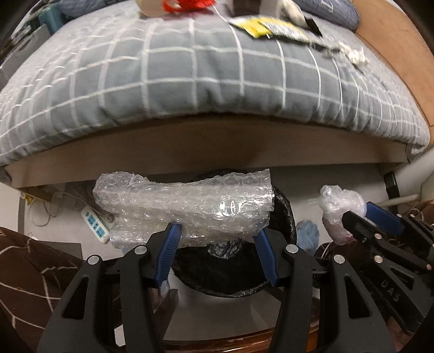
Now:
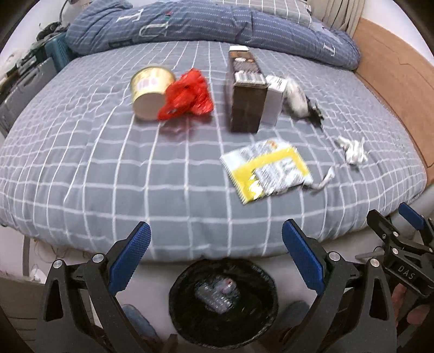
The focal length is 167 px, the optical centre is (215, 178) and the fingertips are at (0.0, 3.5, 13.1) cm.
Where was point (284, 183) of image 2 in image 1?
[291, 35]
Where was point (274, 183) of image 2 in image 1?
[281, 31]
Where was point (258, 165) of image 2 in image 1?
[264, 21]
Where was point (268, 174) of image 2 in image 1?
[274, 26]
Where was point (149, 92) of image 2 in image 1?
out of view
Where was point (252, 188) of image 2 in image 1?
[260, 30]
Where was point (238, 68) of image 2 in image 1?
out of view
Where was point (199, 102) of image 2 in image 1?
[201, 0]
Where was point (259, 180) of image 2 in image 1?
[266, 27]
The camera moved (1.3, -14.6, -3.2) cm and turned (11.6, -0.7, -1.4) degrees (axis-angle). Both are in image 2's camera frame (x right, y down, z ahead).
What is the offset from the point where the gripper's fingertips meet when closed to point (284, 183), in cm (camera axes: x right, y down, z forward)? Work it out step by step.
Same point in image 1: (291, 35)
Lens distortion: too large to triangulate
Estimated depth ≈ 19.2 cm
Right of the camera ≈ 8.4 cm
Down from the camera ≈ 0.6 cm
From the fingertips = (right, down, depth) - fingertips = (8.4, 0.6, 19.2) - (0.0, 3.5, 13.1) = (8.4, -2.9, 6.1) cm
If I closed now, would that point be between the fingertips? no
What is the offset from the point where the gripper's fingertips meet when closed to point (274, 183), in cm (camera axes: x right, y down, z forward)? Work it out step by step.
Same point in image 1: (281, 31)
Lens distortion: too large to triangulate
Estimated depth ≈ 19.0 cm
Right of the camera ≈ 7.0 cm
Down from the camera ≈ 0.5 cm
From the fingertips = (right, down, depth) - fingertips = (7.0, 0.5, 19.0) - (0.0, 3.5, 13.1) = (7.0, -3.0, 5.9) cm
If I closed now, would that point be between the fingertips? no
